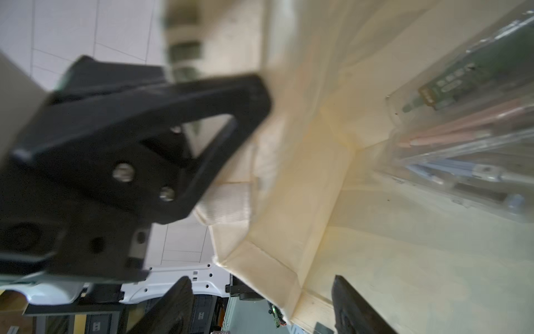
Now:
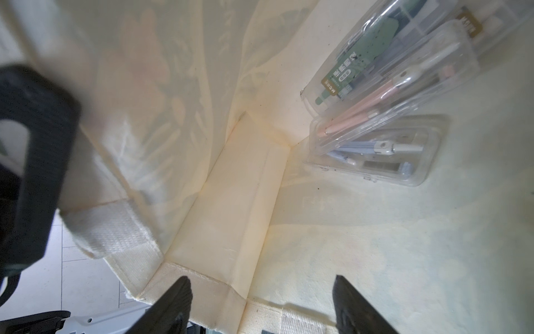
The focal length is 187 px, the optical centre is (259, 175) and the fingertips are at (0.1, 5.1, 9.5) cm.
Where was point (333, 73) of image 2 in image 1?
[437, 82]
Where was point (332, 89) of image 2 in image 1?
[429, 99]
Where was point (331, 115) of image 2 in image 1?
[421, 126]
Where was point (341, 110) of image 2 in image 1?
[437, 123]
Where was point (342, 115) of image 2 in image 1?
[437, 128]
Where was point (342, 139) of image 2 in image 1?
[433, 155]
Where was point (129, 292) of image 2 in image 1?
[216, 258]
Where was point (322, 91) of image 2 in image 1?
[414, 99]
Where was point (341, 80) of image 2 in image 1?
[445, 91]
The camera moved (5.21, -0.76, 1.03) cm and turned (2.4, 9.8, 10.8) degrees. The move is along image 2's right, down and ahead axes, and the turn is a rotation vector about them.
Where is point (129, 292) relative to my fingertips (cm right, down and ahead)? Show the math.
Same point in image 1: (216, 258)
Lens distortion: small
With the camera's turn undone = (216, 258) rotated by (-2.4, -9.8, -10.8) degrees = (198, 282)
Disparity in x = 198 - 129 = 69 px
Pixels from centre = 198 - 259 = -61 px
Depth = (focal length · move right - pixels from centre · move ahead) / disparity = (187 · 5.21 - (-61) · 1.03) / 69 = (974.27 - (-62.83)) / 69 = 1037.1 / 69 = 15.0 cm
Right of the camera ≈ -10.4 cm
Down from the camera ≈ 8.7 cm
From the fingertips = (right, down, depth) - fingertips = (-10.4, 8.7, 15.0) - (0.1, 5.1, 9.5) = (-10.5, 3.6, 5.5) cm
If I closed now, would that point be between the fingertips? no
